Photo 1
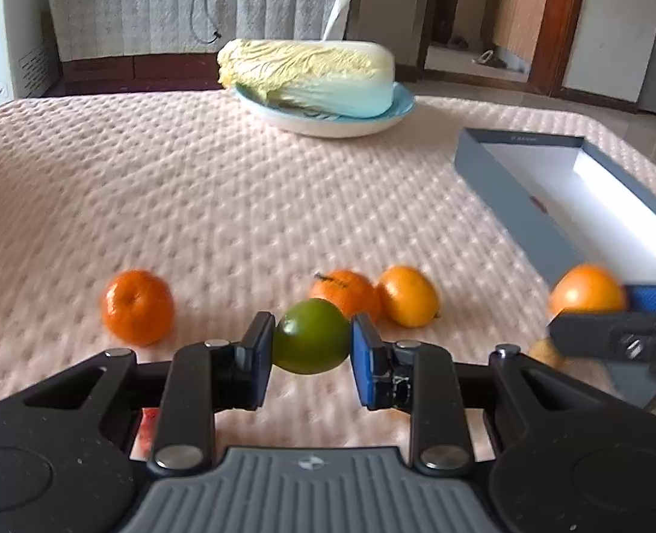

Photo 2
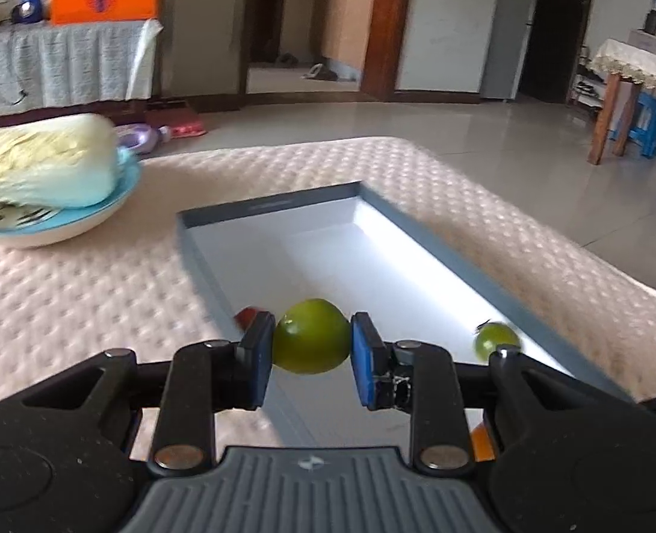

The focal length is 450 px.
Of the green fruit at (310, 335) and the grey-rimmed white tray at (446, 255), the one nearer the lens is the green fruit.
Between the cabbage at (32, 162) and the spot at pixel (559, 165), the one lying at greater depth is the spot at pixel (559, 165).
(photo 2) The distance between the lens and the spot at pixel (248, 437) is 23cm.
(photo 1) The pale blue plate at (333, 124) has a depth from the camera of 41cm.
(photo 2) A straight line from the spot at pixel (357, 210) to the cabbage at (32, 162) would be 30cm long.
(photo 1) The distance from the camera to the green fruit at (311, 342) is 15cm.
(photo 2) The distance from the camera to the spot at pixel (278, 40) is 318cm.
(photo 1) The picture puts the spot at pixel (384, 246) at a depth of 32cm.
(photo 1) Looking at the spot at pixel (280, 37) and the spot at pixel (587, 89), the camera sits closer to the spot at pixel (280, 37).
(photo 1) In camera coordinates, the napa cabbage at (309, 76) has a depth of 44cm.
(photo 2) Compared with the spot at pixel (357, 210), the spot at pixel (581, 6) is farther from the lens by 268cm.
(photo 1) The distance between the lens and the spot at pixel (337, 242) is 32cm.
